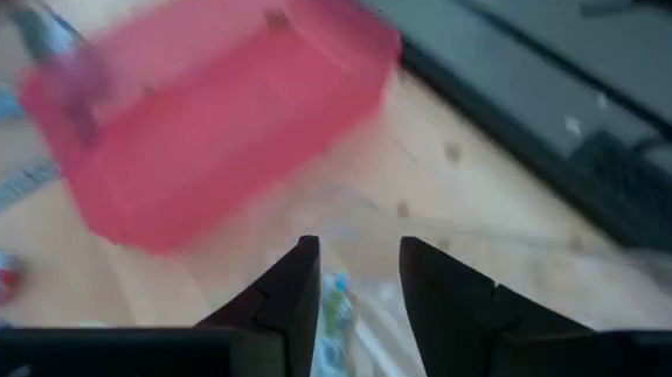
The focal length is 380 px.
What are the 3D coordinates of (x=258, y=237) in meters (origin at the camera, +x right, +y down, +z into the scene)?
(-0.058, 0.037, 0.283)

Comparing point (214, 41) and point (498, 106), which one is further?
point (214, 41)

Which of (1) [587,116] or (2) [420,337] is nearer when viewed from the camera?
(2) [420,337]

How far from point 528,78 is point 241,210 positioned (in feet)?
4.998

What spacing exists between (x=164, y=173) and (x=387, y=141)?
0.626 feet

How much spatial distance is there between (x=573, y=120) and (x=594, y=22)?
59.2cm

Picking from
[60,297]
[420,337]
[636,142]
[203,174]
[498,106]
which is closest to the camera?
[420,337]

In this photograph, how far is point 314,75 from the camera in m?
0.362

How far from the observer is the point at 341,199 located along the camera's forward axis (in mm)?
295

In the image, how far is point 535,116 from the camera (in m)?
1.398

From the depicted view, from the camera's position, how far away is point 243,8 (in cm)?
37.4

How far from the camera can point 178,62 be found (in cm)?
36.3

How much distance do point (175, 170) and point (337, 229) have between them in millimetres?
148

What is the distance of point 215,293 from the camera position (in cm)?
26.3

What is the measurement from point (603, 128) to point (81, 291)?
1593mm

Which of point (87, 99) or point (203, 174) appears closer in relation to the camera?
point (203, 174)

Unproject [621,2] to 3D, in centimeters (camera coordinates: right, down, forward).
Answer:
(125.9, -82.2, 169.3)

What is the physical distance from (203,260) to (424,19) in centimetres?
172.6

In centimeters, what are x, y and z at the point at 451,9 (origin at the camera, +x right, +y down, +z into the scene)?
(52.8, -81.9, 173.4)

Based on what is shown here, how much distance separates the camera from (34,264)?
27.9 centimetres

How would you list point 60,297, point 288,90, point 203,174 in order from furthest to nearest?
1. point 288,90
2. point 60,297
3. point 203,174

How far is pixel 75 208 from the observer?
0.992ft

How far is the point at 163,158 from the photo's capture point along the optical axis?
32.3cm
